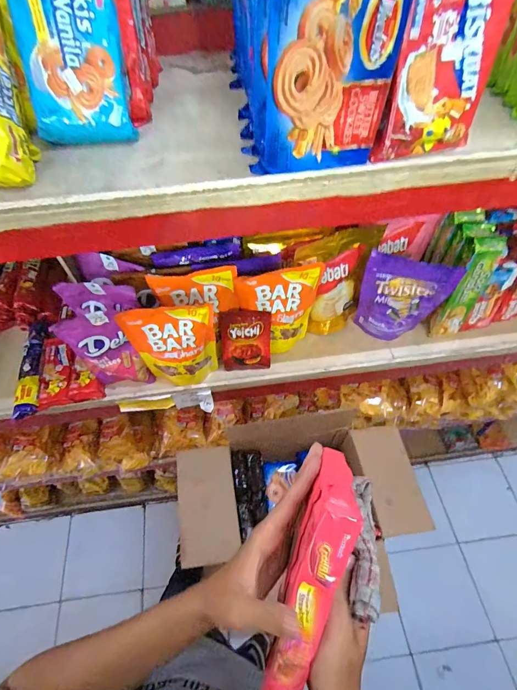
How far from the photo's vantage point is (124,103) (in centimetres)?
41.1

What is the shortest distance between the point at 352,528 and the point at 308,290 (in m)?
0.452

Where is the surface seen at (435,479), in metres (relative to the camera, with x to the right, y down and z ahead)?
(0.728, 0.567, 1.409)

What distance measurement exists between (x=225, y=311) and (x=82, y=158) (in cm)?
32.0

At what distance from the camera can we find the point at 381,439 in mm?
900

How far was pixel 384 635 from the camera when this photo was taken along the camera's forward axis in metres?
1.124

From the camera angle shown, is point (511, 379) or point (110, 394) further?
point (511, 379)

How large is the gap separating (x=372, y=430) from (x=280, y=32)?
32.81 inches

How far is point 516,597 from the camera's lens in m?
1.195

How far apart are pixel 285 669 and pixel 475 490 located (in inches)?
58.31

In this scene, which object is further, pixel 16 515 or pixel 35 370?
pixel 16 515

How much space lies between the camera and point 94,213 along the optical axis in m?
0.364

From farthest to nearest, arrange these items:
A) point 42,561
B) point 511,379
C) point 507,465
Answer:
point 507,465, point 42,561, point 511,379

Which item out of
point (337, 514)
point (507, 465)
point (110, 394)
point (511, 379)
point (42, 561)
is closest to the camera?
point (337, 514)

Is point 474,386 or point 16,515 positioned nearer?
point 474,386

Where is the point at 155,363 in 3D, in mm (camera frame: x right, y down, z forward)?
(-201, 41, 663)

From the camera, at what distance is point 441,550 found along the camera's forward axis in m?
1.272

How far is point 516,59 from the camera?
47.4cm

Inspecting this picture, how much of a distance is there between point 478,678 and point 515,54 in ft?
5.228

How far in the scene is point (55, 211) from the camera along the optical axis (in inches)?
14.31

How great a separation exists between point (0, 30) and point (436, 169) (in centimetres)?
47.3

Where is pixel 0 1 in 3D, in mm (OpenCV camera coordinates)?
(-269, -351, 385)

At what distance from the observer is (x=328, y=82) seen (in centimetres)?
33.3
